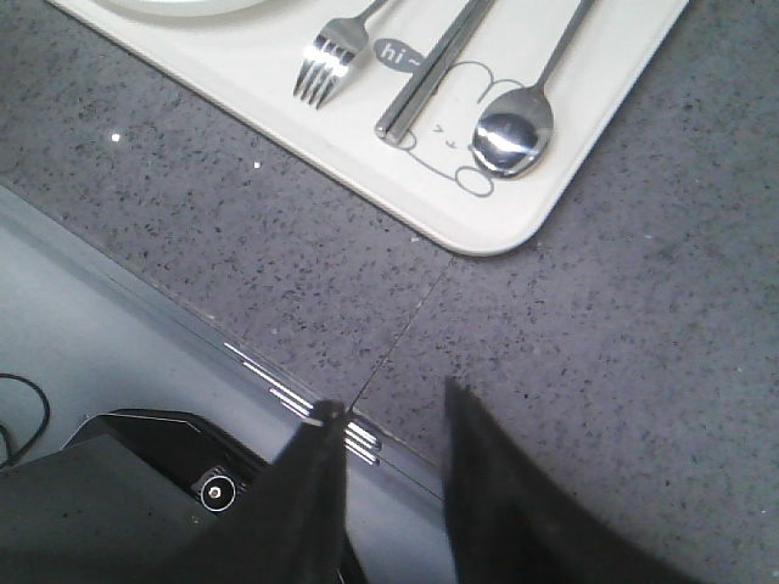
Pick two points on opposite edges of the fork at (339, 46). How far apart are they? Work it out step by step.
True size ≈ 2.2 cm
Endpoints: (319, 33), (353, 56)
Apparent size = √((353 − 319)² + (56 − 33)²) = 41 px
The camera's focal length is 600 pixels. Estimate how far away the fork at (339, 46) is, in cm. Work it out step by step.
Depth = focal length × true size ÷ apparent size = 600 × 2.2 ÷ 41 = 32.2 cm
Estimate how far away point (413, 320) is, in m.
0.275
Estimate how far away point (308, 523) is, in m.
0.082
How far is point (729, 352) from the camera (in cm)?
27.2
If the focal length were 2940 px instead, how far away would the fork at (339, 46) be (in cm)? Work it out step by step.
Depth = focal length × true size ÷ apparent size = 2940 × 2.2 ÷ 41 = 157.8 cm
